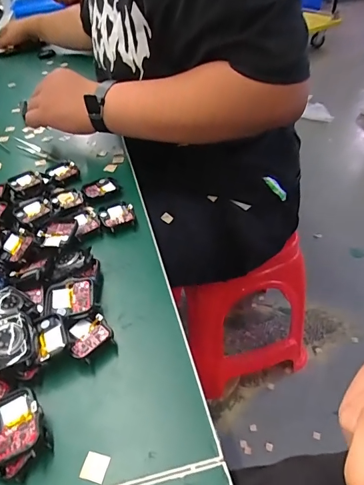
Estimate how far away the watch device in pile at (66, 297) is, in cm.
32.3
